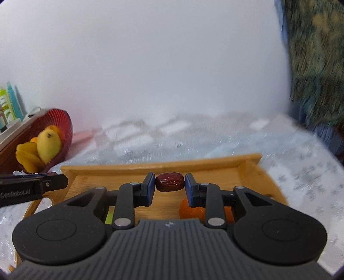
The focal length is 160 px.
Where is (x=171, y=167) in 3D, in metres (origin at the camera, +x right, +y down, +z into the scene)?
(0.001, 0.046, 0.246)

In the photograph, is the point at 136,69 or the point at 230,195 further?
the point at 136,69

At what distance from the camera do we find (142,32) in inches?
15.34

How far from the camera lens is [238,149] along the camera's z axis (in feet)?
0.965

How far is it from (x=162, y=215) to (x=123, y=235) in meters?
0.155

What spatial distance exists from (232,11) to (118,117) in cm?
51.5

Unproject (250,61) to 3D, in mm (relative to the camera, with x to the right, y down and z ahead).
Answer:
(250, -238, 414)

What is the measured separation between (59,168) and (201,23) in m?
0.525

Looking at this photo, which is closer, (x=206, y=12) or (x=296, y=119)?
(x=206, y=12)

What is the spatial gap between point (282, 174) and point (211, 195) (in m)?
0.212

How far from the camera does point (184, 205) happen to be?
17.2 cm

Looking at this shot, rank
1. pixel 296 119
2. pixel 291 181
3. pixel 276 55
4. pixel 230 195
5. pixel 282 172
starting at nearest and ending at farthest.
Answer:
pixel 230 195
pixel 291 181
pixel 282 172
pixel 276 55
pixel 296 119

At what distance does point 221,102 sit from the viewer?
1.624ft

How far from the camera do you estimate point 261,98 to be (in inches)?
18.65

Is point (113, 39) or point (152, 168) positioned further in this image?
point (113, 39)

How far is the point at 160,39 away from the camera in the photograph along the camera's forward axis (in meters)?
0.403

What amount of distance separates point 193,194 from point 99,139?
39.7 centimetres

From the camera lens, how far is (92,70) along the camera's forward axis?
0.454 m

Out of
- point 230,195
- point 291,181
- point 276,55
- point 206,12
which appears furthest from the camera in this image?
point 276,55

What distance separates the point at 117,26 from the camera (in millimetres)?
379

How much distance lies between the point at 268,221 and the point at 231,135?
310mm

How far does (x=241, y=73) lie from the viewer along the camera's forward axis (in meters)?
0.440

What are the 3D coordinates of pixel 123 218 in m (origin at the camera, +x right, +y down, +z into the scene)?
(-0.020, 0.035, 0.060)
